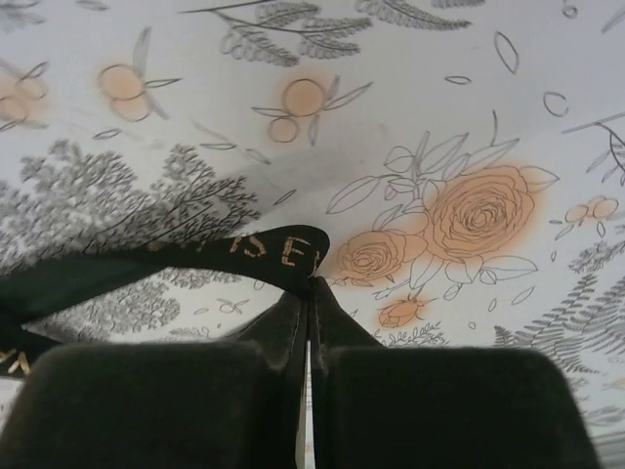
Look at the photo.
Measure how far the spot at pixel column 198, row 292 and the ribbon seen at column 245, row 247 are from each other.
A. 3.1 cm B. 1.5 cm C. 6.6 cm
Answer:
A
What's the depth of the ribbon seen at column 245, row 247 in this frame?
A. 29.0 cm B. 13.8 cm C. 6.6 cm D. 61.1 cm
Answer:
B
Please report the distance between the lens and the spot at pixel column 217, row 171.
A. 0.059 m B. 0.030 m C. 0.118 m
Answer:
C
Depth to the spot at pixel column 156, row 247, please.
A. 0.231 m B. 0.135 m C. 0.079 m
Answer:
B
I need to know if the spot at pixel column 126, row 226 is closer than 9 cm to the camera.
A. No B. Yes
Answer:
A
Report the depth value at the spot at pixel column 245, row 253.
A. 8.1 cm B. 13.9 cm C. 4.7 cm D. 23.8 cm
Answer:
B
